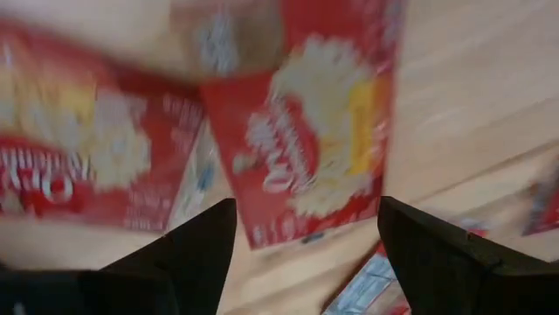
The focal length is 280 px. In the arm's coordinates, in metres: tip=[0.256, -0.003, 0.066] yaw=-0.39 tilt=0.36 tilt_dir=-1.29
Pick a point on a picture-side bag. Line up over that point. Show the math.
Picture-side bag: pixel (315, 150)
Where the gripper would land: (277, 136)
Gap right in the picture ≈ 0.022 m
Gap up in the picture ≈ -0.012 m
Picture right, in the arm's axes = (cos(yaw), sin(yaw)) = (cos(-0.39), sin(-0.39)) = (0.925, -0.380)
Picture up, in the arm's axes = (-sin(yaw), cos(yaw)) = (0.380, 0.925)
Move = gap right * picture right + gap up * picture up = 0.022 * (0.925, -0.380) + (-0.012) * (0.380, 0.925) = (0.016, -0.019) m
Goal = tip + move = (0.256, -0.003) + (0.016, -0.019) = (0.272, -0.022) m
Distance to move = sqrt(0.016^2 + (-0.019)^2) = 0.025 m
Lined up already (within 0.02 m)? 0.025 >= 0.02, so no
